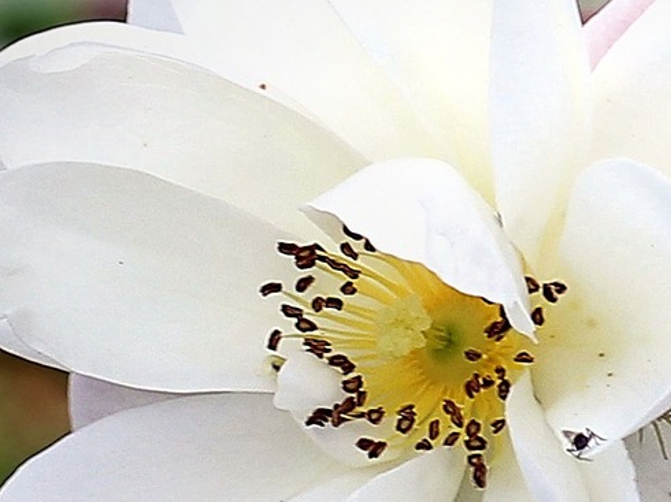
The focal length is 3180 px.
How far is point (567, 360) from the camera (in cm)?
20.0
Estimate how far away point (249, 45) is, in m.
0.200
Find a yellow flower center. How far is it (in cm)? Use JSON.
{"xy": [401, 350], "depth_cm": 21.1}
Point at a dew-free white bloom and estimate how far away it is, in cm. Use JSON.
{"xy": [445, 353], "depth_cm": 21.2}
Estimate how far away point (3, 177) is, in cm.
19.9
